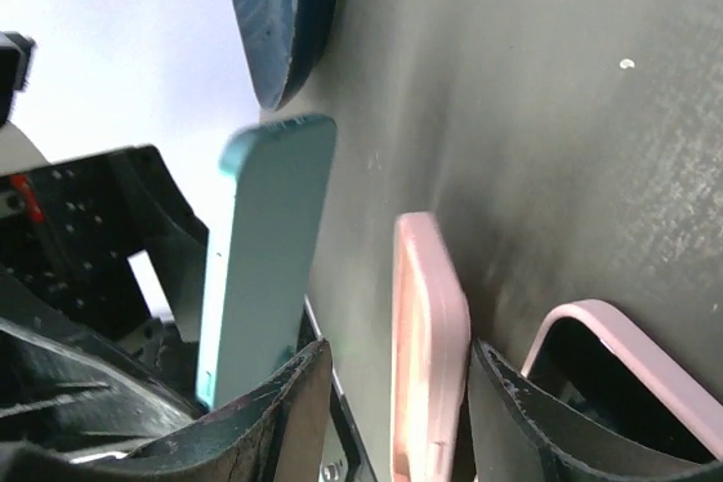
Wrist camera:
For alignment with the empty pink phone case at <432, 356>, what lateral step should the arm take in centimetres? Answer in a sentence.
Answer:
To line the gripper up with the empty pink phone case at <432, 356>, it needs to move 0.9 centimeters to the right.
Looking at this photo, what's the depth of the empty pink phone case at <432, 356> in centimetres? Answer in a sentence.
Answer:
The distance from the camera to the empty pink phone case at <432, 356> comes out to 12.8 centimeters.
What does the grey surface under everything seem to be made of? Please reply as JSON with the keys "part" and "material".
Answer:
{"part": "grey surface", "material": "unclear, possibly painted wood or metal"}
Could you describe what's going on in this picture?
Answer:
A gripper with two dark fingers is reaching down around a slim pink item on a worn grey surface. Another pink-rimmed item with a dark inside lies to the right, and a flat teal item stands on the left. Black equipment fills the left edge, with a dark blue rounded object near the top.
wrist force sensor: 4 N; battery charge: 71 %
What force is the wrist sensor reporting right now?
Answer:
The wrist force sensor reads 4 N.
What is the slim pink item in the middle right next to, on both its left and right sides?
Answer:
The gripper's dark fingers
